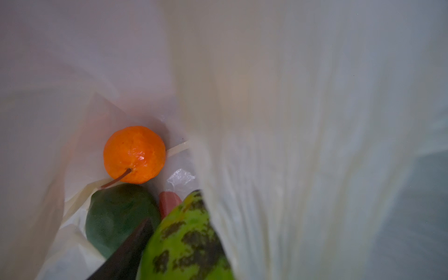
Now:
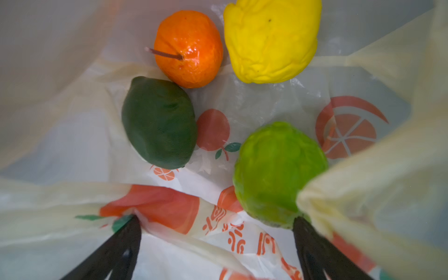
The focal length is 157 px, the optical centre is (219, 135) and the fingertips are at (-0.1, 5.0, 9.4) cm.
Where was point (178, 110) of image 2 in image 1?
[134, 206]
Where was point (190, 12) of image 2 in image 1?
[125, 135]
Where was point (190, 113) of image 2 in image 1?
[147, 203]
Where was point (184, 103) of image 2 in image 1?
[139, 198]
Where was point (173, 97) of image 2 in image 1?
[128, 197]
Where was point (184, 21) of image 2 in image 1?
[122, 145]
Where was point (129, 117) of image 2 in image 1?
[92, 233]
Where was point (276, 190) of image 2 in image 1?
out of view
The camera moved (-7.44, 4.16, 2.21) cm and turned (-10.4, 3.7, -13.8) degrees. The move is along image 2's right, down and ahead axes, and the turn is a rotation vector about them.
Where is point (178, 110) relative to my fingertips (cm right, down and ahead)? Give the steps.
In image 1: (134, 206)
Lens distortion: small
Without the rotation = (134, 206) rotated by (10.4, -3.7, 13.8) degrees = (114, 154)
Parallax in x = 114 - 178 = -64 px
Pixels from centre = 114 - 219 = -105 px
Depth = (focal length × move right - pixels from centre × move ahead) / parallax = (157 × (-7.44) - (-105) × 2.21) / (-64) = (-1168.08 - (-232.05)) / (-64) = -936.03 / (-64) = 14.6 cm
Right of the camera = (x - centre x) × depth / focal length = (178 - 219) × 14.6 / 157 = -3.8 cm
Down from the camera = (y - centre y) × depth / focal length = (110 - 135) × 14.6 / 157 = -2.3 cm
From the fingertips = (right, down, depth) - fingertips = (-3.8, -2.3, 14.6) - (-0.1, 5.0, 9.4) = (-3.7, -7.3, 5.2) cm
Is that point where the fingertips would close? no
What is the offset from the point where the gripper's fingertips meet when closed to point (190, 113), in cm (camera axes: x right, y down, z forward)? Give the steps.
In image 1: (147, 203)
Lens distortion: small
Without the rotation = (147, 203) rotated by (10.4, -3.7, 13.8) degrees = (128, 154)
Parallax in x = 128 - 190 = -62 px
Pixels from centre = 128 - 219 = -91 px
Depth = (focal length × move right - pixels from centre × move ahead) / parallax = (157 × (-7.44) - (-91) × 2.21) / (-62) = (-1168.08 - (-201.11)) / (-62) = -966.97 / (-62) = 15.6 cm
Right of the camera ≈ -2.9 cm
Down from the camera ≈ -2.0 cm
From the fingertips = (right, down, depth) - fingertips = (-2.9, -2.0, 15.6) - (-0.1, 5.0, 9.4) = (-2.8, -7.0, 6.2) cm
Is that point where the fingertips would close? no
